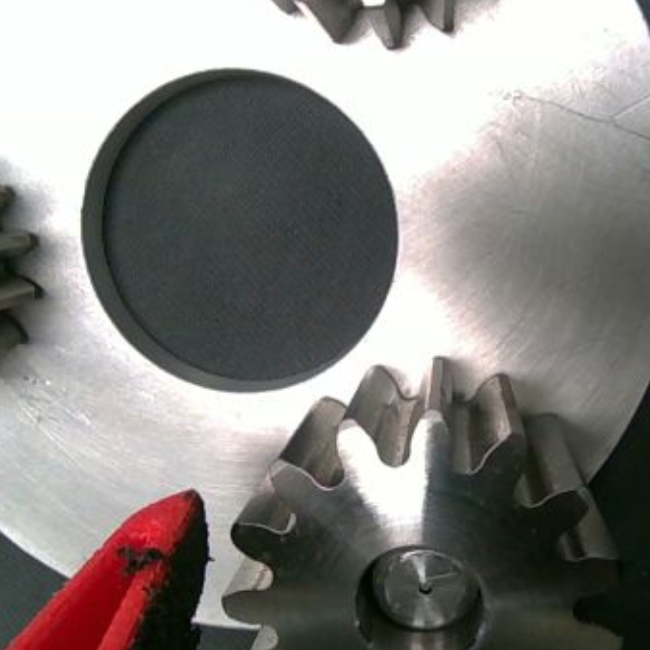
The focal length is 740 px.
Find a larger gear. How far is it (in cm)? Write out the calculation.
Position in the image: (425, 539)
Edges: (253, 648), (590, 498)
Size in pixels = sqrt((590 - 253)**2 + (648 - 498)**2) = 369 px
Physical size ~ 4.9 cm
Depth = focal length * physical size / size in pixels = 740 * 4.9 / 369 = 9.8 cm
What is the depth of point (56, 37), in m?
0.11
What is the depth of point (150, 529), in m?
0.08
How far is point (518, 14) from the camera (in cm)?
10.7
